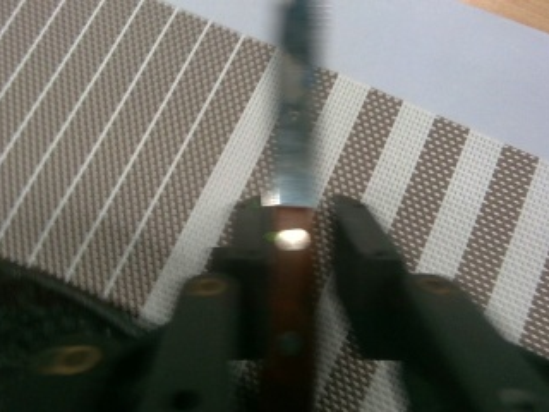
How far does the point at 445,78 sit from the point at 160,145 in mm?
95

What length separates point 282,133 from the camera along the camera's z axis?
0.350 ft

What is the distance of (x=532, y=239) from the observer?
11.3cm

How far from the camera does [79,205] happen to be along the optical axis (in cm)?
11.3

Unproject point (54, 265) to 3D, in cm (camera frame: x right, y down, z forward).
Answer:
(-6.6, 1.8, 11.0)

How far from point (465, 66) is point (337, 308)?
9.3 cm

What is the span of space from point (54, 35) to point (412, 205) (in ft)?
0.433

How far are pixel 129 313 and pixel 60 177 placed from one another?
1.88 inches

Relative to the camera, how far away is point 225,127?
0.390 ft

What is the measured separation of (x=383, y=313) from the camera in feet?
0.245

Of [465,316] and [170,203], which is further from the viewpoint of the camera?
[170,203]

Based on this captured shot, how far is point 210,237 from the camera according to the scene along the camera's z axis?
11.2 cm

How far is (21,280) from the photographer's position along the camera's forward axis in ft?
0.281

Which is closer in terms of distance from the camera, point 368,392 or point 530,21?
point 368,392

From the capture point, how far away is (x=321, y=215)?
92 millimetres

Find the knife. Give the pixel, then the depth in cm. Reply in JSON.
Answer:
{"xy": [295, 129], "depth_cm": 10.7}

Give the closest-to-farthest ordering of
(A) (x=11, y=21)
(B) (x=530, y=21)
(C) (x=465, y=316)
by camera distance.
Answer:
(C) (x=465, y=316), (A) (x=11, y=21), (B) (x=530, y=21)

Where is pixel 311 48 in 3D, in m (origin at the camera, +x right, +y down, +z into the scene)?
(0.011, -0.048, 0.115)
